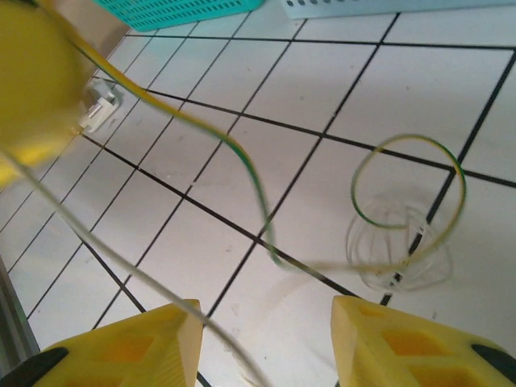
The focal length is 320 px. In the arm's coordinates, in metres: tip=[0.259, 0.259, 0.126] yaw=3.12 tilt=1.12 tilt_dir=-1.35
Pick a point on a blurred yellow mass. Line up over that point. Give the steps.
Blurred yellow mass: pixel (32, 89)
Spot straight below the gripper: (356, 359)
Offset right in the picture ≈ -0.003 m
Offset up in the picture ≈ 0.020 m
Picture right, in the arm's axes = (cos(yaw), sin(yaw)) = (cos(3.12), sin(3.12)) = (-1.000, 0.022)
Picture up, in the arm's axes = (-sin(yaw), cos(yaw)) = (-0.022, -1.000)
Move = offset right * picture right + offset up * picture up = -0.003 * (-1.000, 0.022) + 0.020 * (-0.022, -1.000) = (0.003, -0.020) m
Target = tip + move = (0.259, 0.259) + (0.003, -0.020) = (0.262, 0.239) m
Length of the move = sqrt(0.003^2 + (-0.020)^2) = 0.02022 m
Already lined up (within 0.02 m)? 0.02022 >= 0.02, so no
